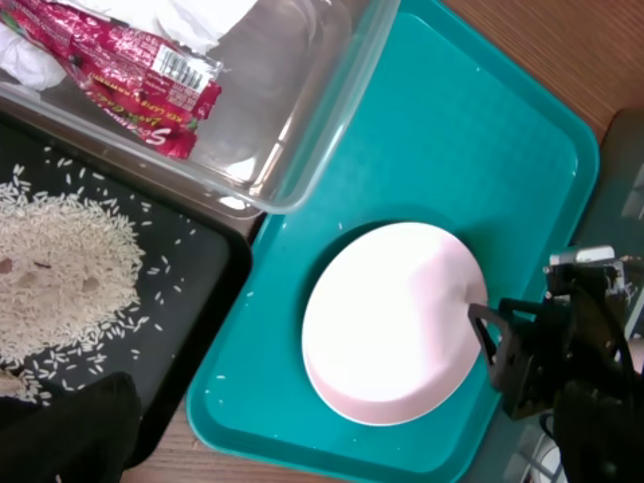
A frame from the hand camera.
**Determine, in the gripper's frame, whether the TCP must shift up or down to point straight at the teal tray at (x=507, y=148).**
down

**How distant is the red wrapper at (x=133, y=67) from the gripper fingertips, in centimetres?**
approximately 25.9 cm

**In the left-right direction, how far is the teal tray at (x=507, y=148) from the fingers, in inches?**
right 6.1 in

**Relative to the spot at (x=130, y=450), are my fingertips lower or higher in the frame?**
higher

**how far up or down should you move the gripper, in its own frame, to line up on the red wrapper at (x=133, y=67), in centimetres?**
up 5.2 cm

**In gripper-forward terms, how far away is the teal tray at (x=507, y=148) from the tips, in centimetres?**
approximately 35.6 cm

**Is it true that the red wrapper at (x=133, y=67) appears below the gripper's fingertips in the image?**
no

